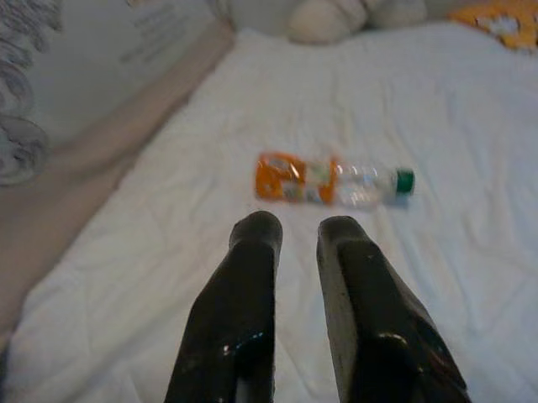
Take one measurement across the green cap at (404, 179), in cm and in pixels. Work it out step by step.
Real size ≈ 2.8 cm
Edges: (404, 194), (405, 170)
Size in pixels = sqrt((405 - 404)^2 + (194 - 170)^2) = 24 px
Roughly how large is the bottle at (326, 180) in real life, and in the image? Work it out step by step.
Real size ≈ 18.2 cm
Edges: (257, 174), (412, 189)
Size in pixels = sqrt((412 - 257)^2 + (189 - 174)^2) = 156 px
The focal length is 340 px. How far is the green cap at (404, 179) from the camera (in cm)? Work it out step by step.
Depth = focal length * real size / size in pixels = 340 * 2.8 / 24 = 39.7 cm
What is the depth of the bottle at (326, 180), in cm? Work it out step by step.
Depth = focal length * real size / size in pixels = 340 * 18.2 / 156 = 39.7 cm
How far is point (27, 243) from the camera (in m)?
0.36
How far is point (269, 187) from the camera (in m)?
0.42
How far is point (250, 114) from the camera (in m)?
0.65
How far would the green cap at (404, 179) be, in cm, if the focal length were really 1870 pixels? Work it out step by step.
Depth = focal length * real size / size in pixels = 1870 * 2.8 / 24 = 218.2 cm
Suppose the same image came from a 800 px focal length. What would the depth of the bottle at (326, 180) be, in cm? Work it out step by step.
Depth = focal length * real size / size in pixels = 800 * 18.2 / 156 = 93.3 cm
